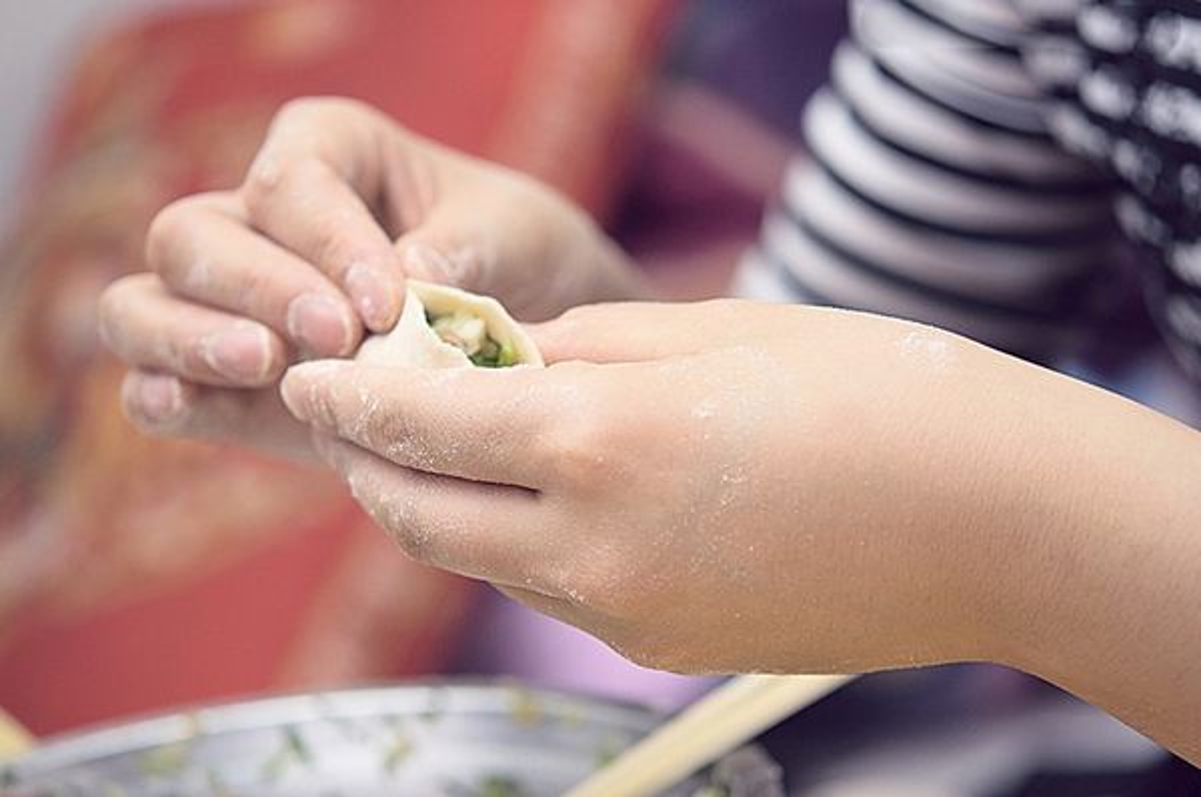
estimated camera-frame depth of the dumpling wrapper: 24.7 inches
